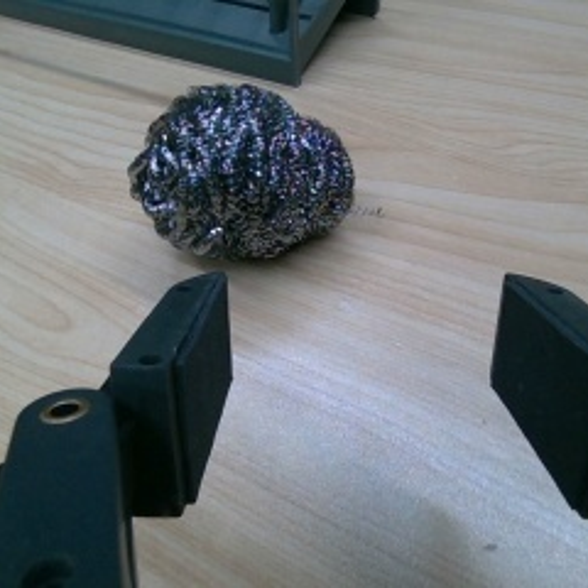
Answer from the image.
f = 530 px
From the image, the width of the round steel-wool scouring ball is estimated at 69 millimeters.
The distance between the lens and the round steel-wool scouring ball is 155 millimeters.
